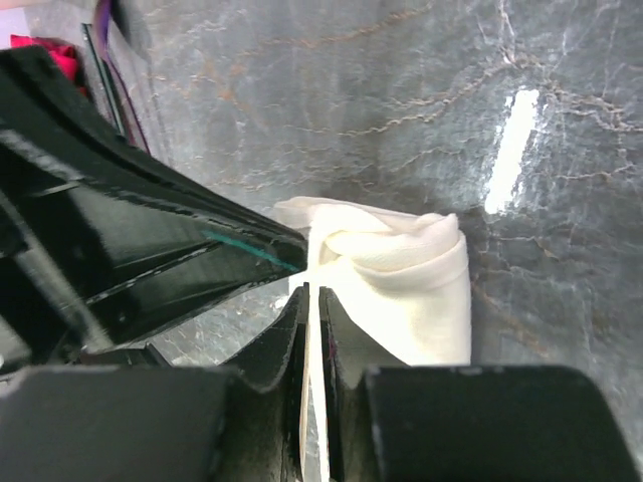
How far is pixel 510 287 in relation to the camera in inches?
5.12

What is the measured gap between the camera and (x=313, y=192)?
188 millimetres

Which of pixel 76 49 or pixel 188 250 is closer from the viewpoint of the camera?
pixel 188 250

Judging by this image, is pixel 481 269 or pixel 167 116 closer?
pixel 481 269

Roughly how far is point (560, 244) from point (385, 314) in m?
0.065

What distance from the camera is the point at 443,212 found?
0.141 meters

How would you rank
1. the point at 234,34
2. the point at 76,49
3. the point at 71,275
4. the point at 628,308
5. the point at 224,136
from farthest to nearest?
the point at 76,49
the point at 224,136
the point at 234,34
the point at 71,275
the point at 628,308

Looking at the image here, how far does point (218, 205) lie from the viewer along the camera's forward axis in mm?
147

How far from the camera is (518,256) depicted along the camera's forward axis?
0.125 meters

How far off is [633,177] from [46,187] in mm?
164

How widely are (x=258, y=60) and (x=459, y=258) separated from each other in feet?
0.445

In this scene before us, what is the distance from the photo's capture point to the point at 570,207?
11.1 centimetres

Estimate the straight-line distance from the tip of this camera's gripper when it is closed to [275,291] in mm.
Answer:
91

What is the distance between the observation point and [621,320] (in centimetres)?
10.9

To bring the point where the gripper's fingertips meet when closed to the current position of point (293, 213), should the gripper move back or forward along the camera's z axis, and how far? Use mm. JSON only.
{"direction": "forward", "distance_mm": 40}

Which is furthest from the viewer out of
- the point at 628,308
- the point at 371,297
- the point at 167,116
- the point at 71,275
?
the point at 167,116

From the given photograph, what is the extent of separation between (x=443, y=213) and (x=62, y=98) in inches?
5.34

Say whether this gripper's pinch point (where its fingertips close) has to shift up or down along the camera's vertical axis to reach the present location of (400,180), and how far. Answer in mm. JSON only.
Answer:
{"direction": "up", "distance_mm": 44}

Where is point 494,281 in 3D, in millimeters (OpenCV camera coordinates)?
(60, 14, 134)

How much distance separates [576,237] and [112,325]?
156 mm

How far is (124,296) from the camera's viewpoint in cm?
14.8

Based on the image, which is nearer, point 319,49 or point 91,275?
point 91,275

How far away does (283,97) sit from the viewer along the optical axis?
186mm

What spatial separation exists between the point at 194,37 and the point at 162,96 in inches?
2.55

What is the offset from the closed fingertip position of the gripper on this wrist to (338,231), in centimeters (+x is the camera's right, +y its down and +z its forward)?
(0.9, -2.5, 1.1)

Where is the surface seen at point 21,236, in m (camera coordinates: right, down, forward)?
(-0.089, -0.002, 0.116)

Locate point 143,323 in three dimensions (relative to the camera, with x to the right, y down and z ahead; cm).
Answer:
(-6.8, 3.1, 15.0)
